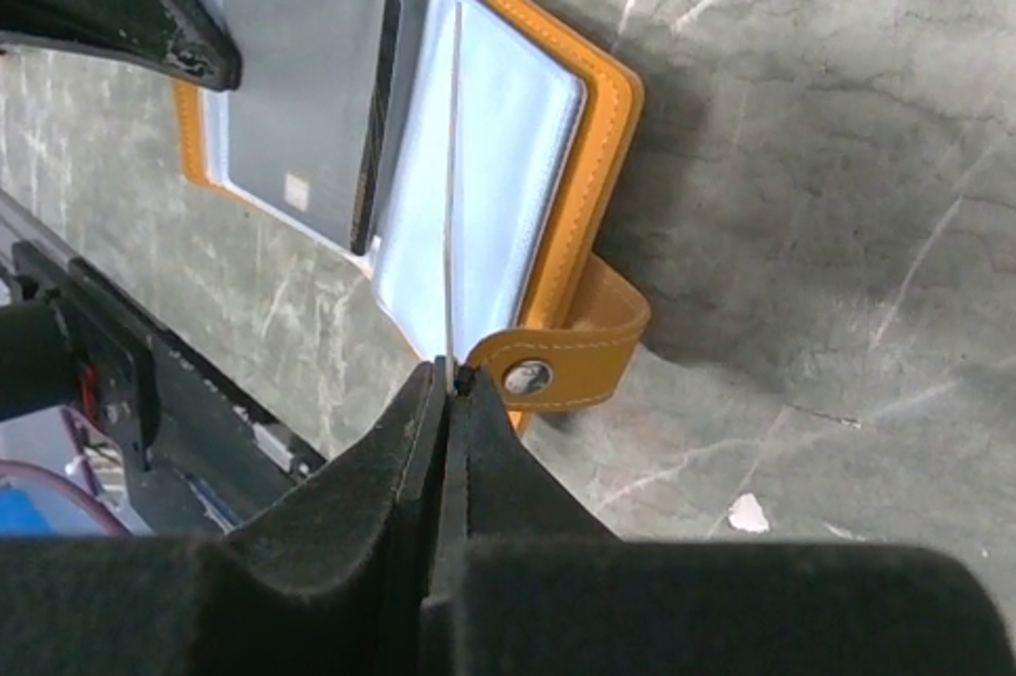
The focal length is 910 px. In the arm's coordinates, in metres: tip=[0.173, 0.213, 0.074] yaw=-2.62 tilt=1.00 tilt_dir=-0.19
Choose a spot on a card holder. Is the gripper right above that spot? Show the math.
Card holder: at (555, 282)
Spot straight below the gripper: (566, 346)
Gap right in the image: about -0.021 m
Gap up in the image: about 0.004 m
Image right, in the arm's axes = (cos(yaw), sin(yaw)) = (cos(-2.62), sin(-2.62)) = (-0.867, -0.498)
Image up, in the arm's axes = (-sin(yaw), cos(yaw)) = (0.498, -0.867)
Move = gap right * image right + gap up * image up = -0.021 * (-0.867, -0.498) + 0.004 * (0.498, -0.867) = (0.020, 0.007) m
New position = tip + move = (0.173, 0.213) + (0.020, 0.007) = (0.193, 0.220) m
Length of the move = sqrt(0.020^2 + 0.007^2) = 0.021 m
Lined up (within 0.02 m)? 0.021 >= 0.02, so no
